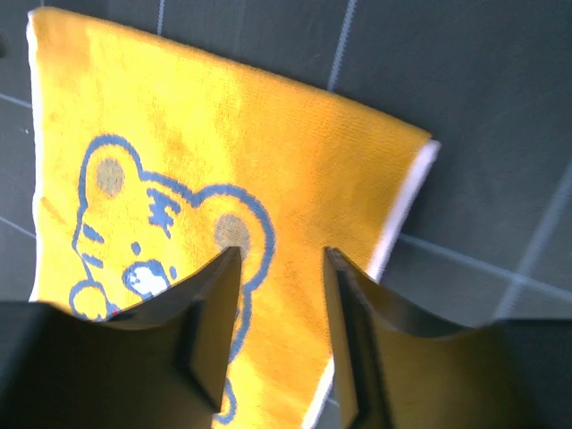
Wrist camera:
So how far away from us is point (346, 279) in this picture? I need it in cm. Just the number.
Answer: 10.7
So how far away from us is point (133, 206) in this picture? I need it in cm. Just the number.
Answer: 22.4
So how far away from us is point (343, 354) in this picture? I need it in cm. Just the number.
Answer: 9.9
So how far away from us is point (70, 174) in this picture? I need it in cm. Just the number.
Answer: 24.5
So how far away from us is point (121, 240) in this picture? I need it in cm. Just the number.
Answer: 23.3
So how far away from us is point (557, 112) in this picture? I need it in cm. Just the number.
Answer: 13.2
